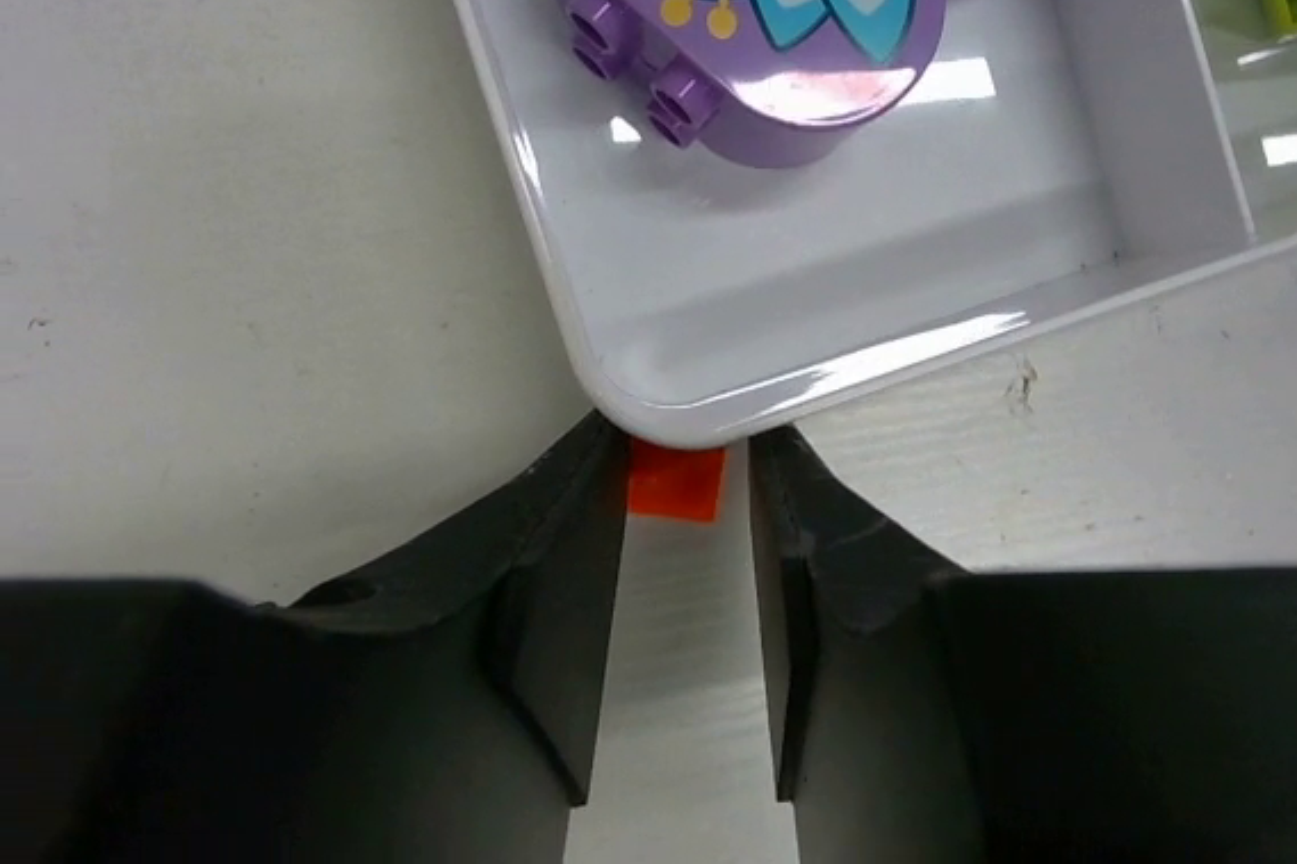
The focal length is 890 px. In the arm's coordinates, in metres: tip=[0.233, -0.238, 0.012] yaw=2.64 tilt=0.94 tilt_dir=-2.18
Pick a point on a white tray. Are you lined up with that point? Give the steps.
White tray: at (1056, 178)
Going straight down, the gripper lands at: (699, 426)
Gap right in the picture ≈ 0.066 m
Gap up in the picture ≈ 0.043 m
Picture right, in the arm's axes = (cos(yaw), sin(yaw)) = (cos(2.64), sin(2.64)) = (-0.877, 0.481)
Picture up, in the arm's axes = (-sin(yaw), cos(yaw)) = (-0.481, -0.877)
Move = gap right × picture right + gap up × picture up = 0.066 × (-0.877, 0.481) + 0.043 × (-0.481, -0.877) = (-0.079, -0.006) m
Target = tip + move = (0.233, -0.238) + (-0.079, -0.006) = (0.154, -0.244) m
Distance to move = √((-0.079)² + (-0.006)²) = 0.079 m
Lined up (within 0.02 m)? 0.079 ≥ 0.02, so no
